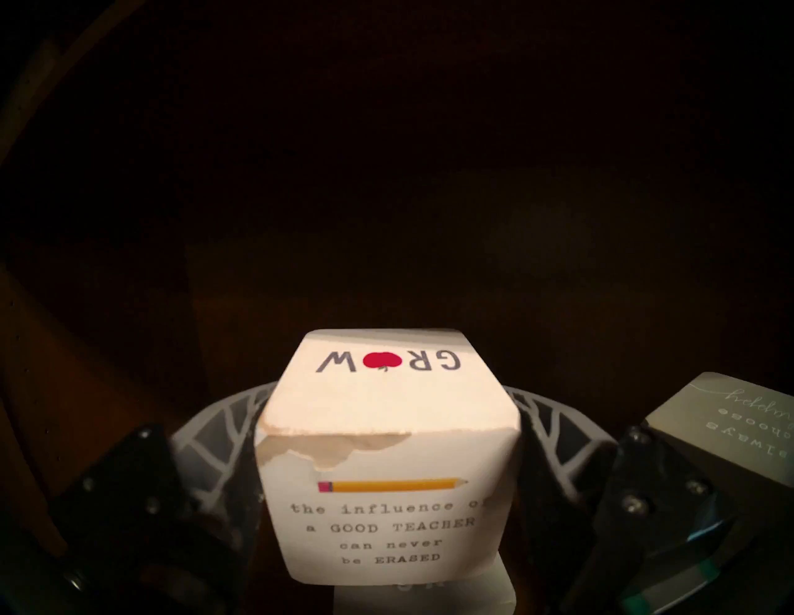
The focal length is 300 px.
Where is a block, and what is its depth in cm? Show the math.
Position in the image: (387, 438)
Opposite edges: (257, 458), (518, 456)
Apparent size = √((518 − 257)² + (458 − 456)²) = 261 px
Actual size ≈ 7.0 cm
Distance from the camera = focal length × actual size / apparent size = 300 × 7.0 / 261 = 8.0 cm
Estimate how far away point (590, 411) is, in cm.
31.8
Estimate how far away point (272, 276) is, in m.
0.373
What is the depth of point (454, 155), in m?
0.297
